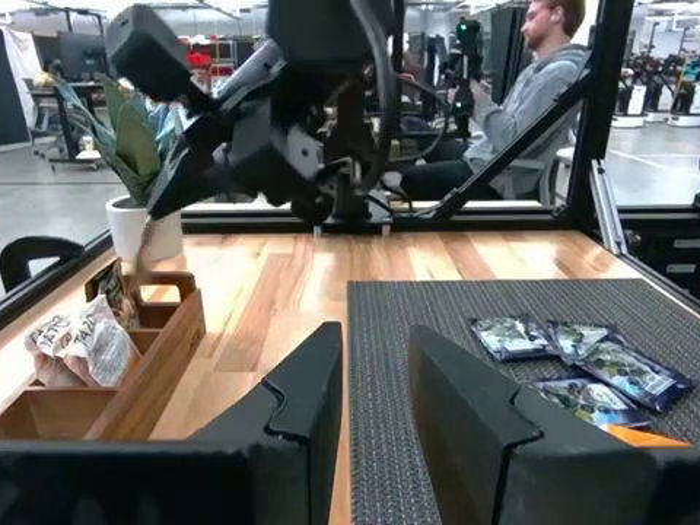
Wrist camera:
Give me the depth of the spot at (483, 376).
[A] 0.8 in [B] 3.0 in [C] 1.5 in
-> [B] 3.0 in
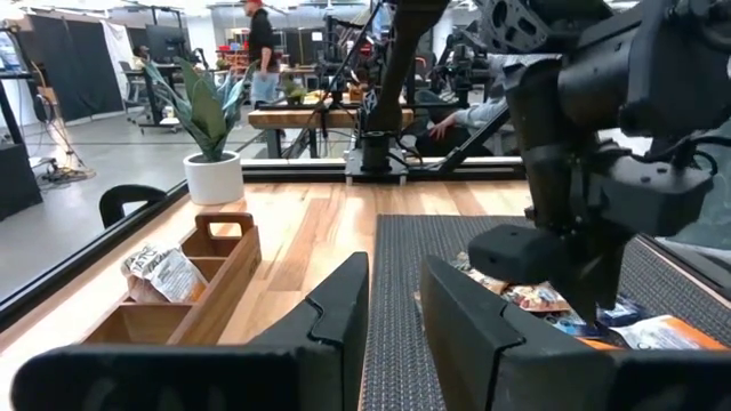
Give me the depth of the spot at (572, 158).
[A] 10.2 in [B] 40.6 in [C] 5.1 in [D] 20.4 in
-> [A] 10.2 in
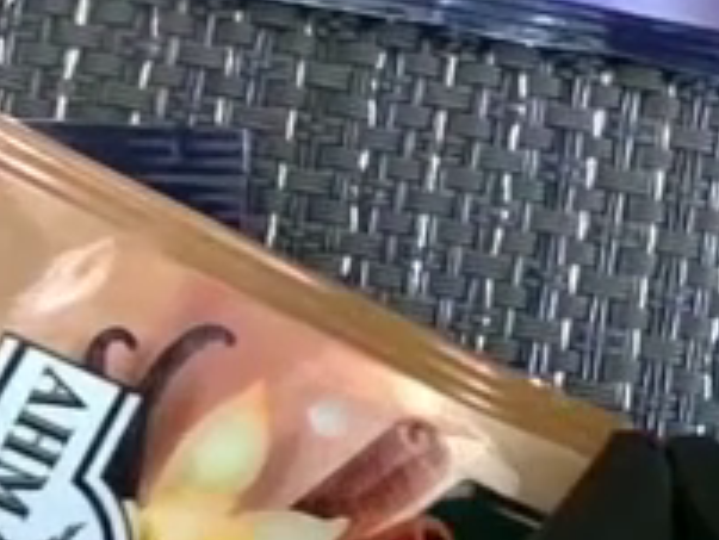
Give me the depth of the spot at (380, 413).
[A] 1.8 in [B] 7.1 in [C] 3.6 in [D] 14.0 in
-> [C] 3.6 in
